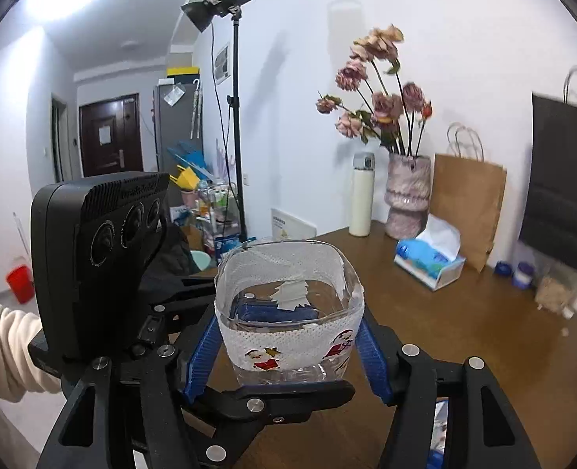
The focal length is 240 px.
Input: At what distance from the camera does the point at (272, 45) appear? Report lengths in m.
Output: The point at (272, 45) sits about 1.075 m away.
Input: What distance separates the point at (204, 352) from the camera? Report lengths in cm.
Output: Approximately 8.3 cm.
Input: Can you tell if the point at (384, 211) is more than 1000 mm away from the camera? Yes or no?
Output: No
